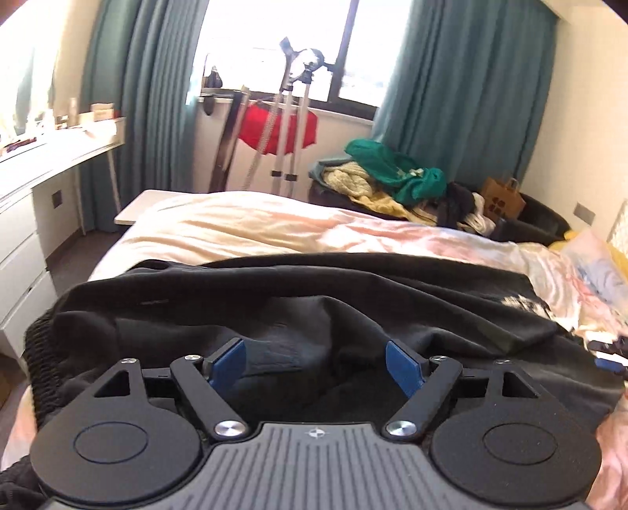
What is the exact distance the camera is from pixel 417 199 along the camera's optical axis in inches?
54.76

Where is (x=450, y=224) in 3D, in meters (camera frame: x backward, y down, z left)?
(-1.332, -0.241, -0.658)

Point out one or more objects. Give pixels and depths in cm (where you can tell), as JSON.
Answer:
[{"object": "black garment", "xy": [298, 297]}, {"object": "bed", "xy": [243, 232], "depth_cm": 47.2}]

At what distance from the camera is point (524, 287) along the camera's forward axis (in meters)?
0.587

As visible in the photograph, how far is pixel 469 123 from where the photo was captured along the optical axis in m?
1.519

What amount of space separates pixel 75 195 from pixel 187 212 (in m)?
1.606

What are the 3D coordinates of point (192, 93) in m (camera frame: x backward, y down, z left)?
(-1.313, -1.013, 0.698)

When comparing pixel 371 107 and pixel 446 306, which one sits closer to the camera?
pixel 446 306

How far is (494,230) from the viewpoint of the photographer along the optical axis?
128.1cm

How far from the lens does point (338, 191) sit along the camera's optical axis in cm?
144.2

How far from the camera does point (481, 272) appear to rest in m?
0.546

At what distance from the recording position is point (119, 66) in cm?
108.6

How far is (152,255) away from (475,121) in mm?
1998

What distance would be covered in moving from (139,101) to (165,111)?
19.5 cm

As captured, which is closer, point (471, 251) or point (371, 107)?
point (471, 251)

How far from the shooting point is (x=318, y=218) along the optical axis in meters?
0.570

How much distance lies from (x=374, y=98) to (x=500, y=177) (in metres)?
1.091

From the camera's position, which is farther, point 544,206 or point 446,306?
point 544,206
